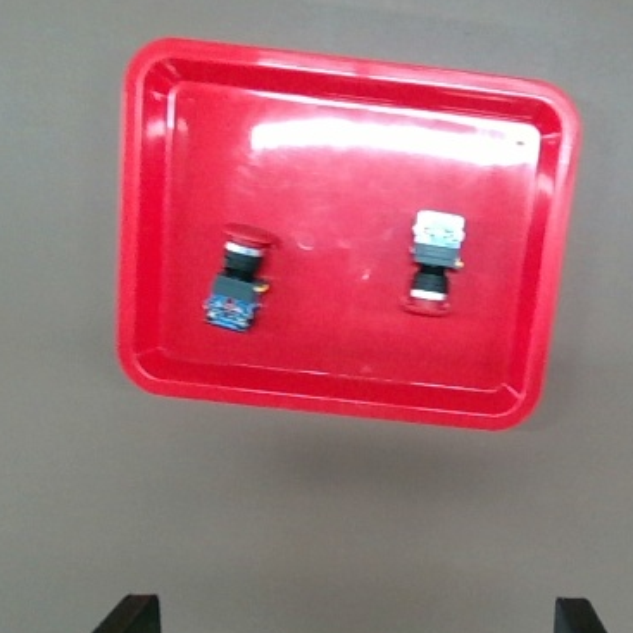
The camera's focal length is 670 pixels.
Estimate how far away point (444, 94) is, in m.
0.487
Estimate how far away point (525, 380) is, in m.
0.524
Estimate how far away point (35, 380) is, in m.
0.547
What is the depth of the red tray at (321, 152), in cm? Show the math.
Real size: about 33.2 cm
Edge pixels: (121, 211), (561, 260)
Size in pixels = sqrt((561 - 121)^2 + (260 - 211)^2) = 443 px
Depth = focal length * real size / size in pixels = 670 * 33.2 / 443 = 50.2 cm
